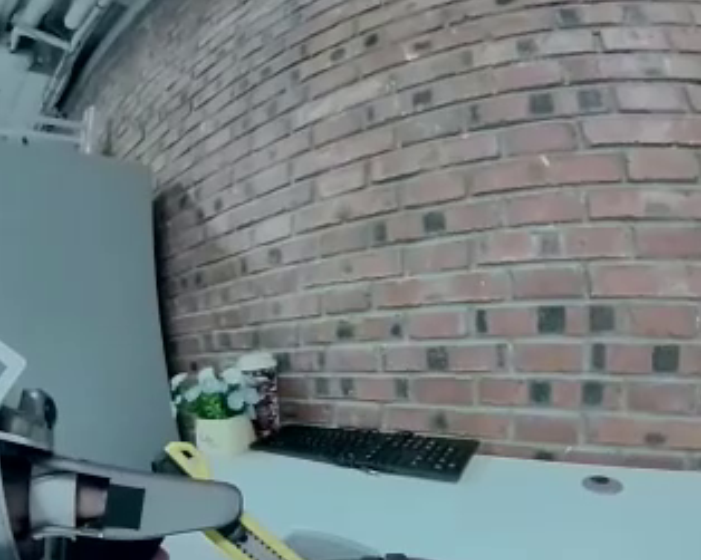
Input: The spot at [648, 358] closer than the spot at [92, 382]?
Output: Yes
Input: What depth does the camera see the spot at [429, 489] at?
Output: I'd estimate 0.381 m.
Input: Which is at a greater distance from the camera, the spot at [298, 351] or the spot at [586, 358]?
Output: The spot at [298, 351].
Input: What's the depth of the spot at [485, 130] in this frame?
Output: I'd estimate 0.539 m.
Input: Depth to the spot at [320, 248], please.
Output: 0.692 m.
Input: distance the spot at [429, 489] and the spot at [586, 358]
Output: Somewhere around 0.307 m.
